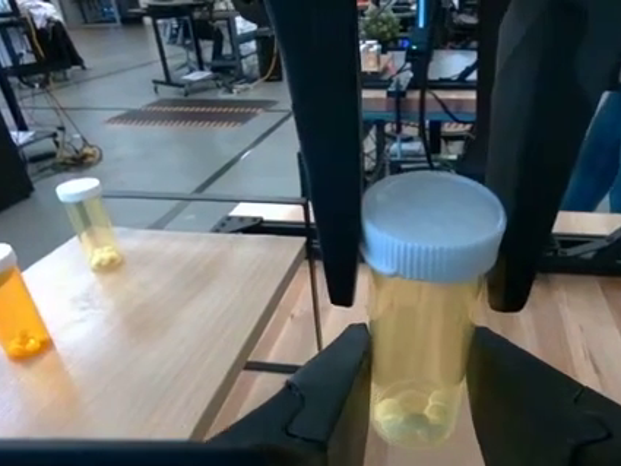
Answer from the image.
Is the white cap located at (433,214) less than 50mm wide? Yes
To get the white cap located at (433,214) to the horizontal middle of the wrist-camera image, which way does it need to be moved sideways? Left
